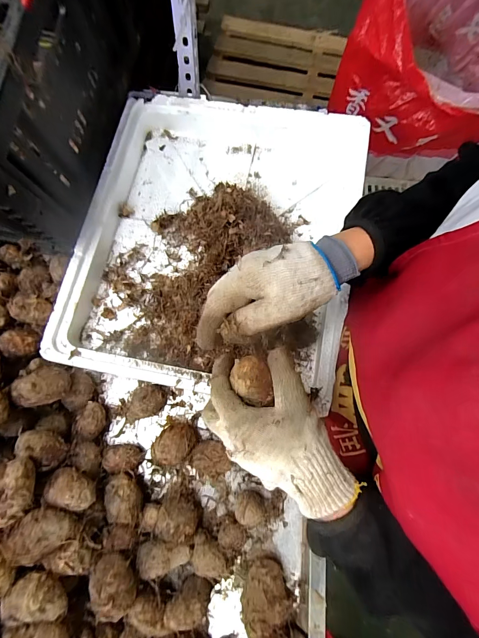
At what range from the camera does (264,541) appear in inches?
15.97

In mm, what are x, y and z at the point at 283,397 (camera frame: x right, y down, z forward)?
(38, 67, 270)

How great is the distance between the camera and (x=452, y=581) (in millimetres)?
183

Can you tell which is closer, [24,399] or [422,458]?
[422,458]

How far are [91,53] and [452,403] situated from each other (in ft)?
1.96

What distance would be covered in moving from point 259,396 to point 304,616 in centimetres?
30.9

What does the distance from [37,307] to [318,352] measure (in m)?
0.38

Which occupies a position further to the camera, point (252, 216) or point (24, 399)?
point (252, 216)

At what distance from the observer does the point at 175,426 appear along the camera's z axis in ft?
1.31

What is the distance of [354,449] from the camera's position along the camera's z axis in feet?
1.09

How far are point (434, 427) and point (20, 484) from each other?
389mm

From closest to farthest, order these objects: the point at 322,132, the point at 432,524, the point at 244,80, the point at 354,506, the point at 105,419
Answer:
the point at 432,524 < the point at 354,506 < the point at 105,419 < the point at 322,132 < the point at 244,80

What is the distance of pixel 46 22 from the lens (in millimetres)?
343

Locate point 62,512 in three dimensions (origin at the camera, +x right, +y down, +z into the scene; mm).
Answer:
(-196, 215, 349)

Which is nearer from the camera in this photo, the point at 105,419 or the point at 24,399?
the point at 24,399

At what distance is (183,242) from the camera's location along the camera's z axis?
48.1cm

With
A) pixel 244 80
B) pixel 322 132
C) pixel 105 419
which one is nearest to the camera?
pixel 105 419

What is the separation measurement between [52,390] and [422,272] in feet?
1.34

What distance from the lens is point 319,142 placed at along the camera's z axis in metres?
0.49

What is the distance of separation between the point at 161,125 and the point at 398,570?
635 millimetres

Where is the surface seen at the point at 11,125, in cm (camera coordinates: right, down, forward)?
(-23.3, -19.8, 32.2)

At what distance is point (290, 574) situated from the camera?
0.39 m

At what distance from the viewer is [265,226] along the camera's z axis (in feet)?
1.38
